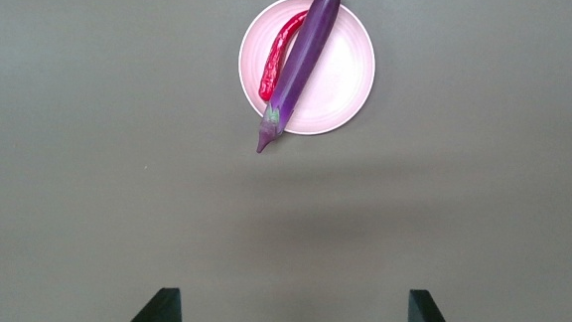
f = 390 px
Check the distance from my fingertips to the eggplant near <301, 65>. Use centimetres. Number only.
40.7
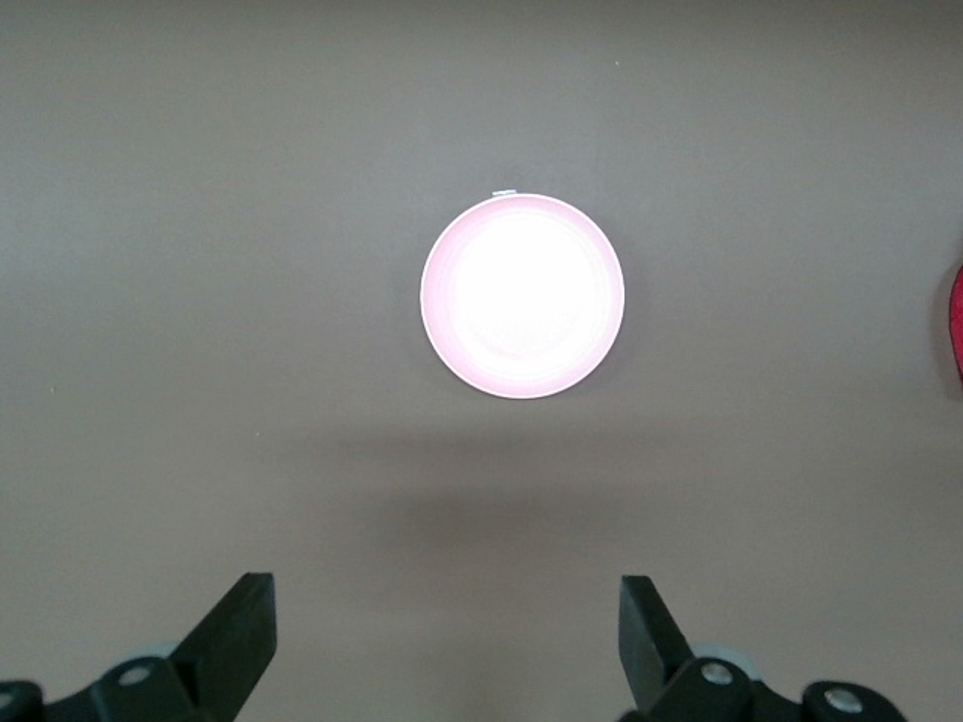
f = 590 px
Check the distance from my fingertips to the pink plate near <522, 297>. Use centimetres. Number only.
44.5
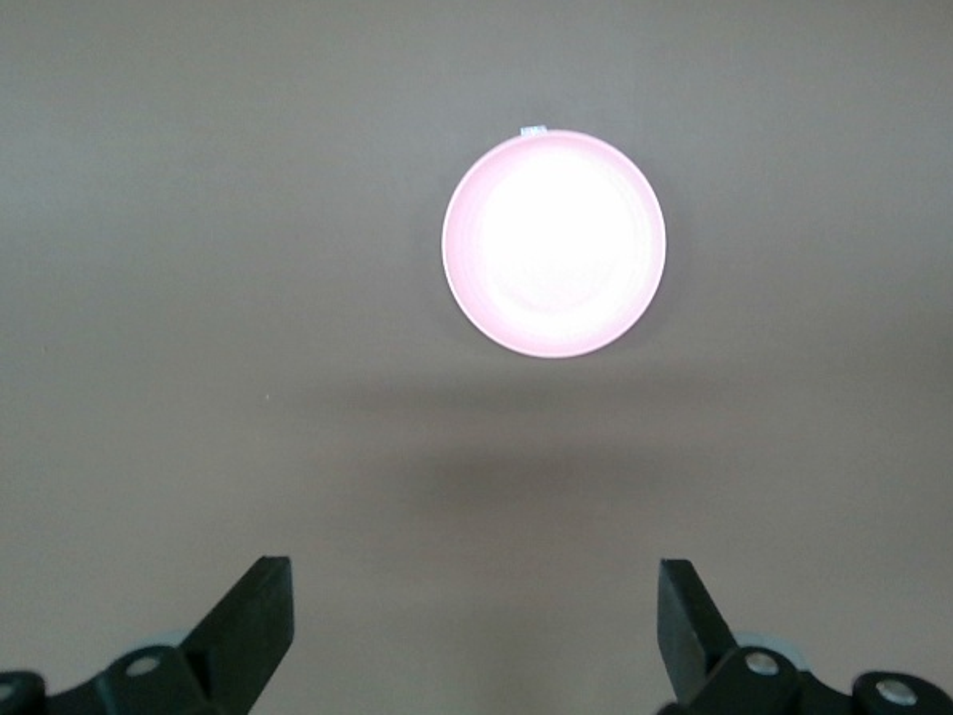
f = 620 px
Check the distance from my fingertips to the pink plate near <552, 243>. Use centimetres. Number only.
43.2
